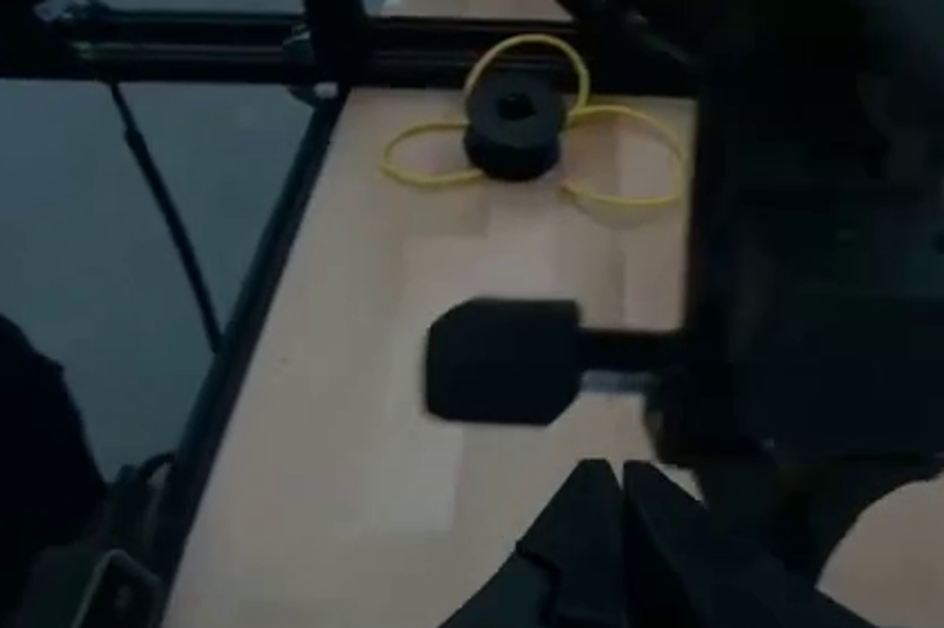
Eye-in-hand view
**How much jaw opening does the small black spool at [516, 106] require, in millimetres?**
58 millimetres

